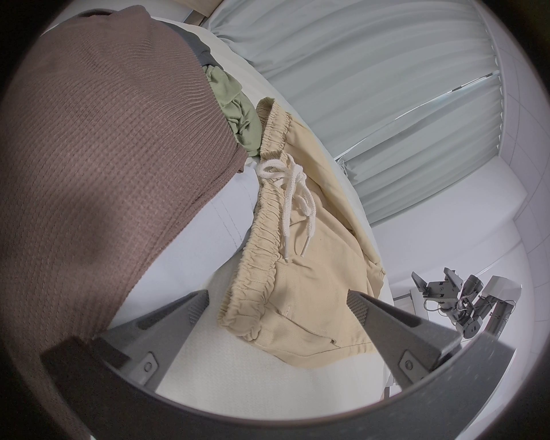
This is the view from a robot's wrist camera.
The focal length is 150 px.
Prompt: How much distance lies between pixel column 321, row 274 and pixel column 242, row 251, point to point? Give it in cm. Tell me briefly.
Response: Approximately 10.9 centimeters.

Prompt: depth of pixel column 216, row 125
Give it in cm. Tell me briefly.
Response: Depth: 8.8 centimeters.

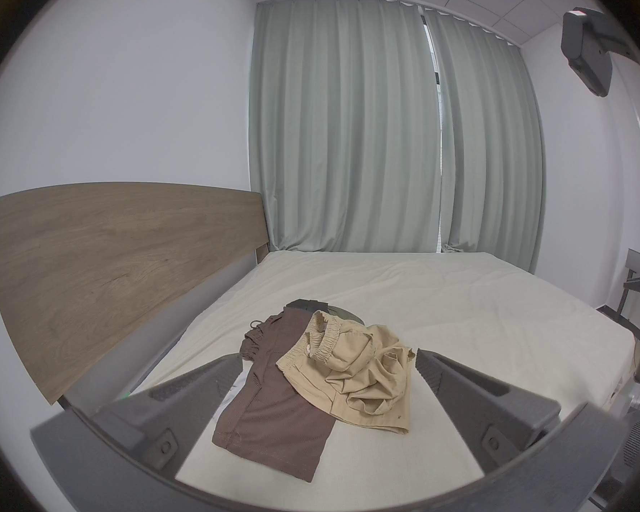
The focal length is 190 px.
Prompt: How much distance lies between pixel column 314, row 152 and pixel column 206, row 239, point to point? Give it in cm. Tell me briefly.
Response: Approximately 98.6 centimeters.

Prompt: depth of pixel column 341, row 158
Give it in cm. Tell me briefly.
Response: Depth: 128.3 centimeters.

